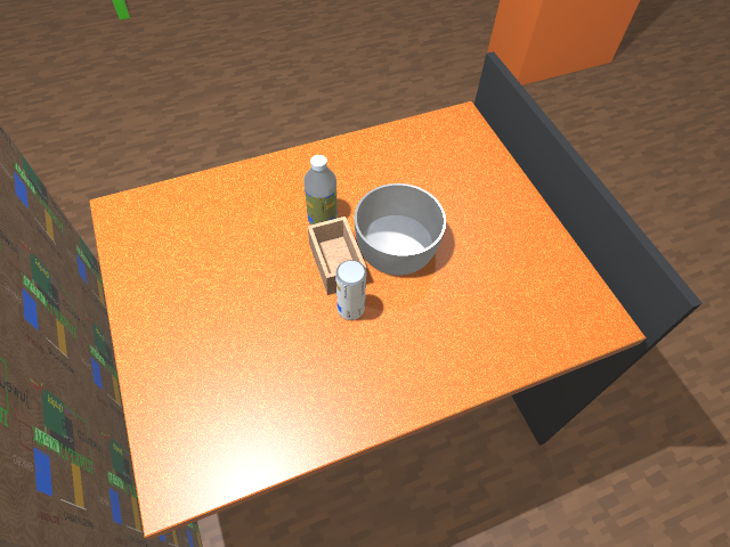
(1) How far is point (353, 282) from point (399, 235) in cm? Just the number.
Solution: 25.5
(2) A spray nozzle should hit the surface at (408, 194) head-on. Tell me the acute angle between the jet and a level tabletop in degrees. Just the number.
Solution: 3
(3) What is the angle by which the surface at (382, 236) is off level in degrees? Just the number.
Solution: 0
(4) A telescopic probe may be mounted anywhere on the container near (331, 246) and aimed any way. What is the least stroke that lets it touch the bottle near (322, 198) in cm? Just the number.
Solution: 2.8
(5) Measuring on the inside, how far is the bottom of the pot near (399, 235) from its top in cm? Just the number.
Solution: 8.4
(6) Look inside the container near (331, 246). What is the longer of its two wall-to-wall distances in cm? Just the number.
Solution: 11.3
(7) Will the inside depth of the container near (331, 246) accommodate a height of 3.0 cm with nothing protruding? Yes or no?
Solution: yes
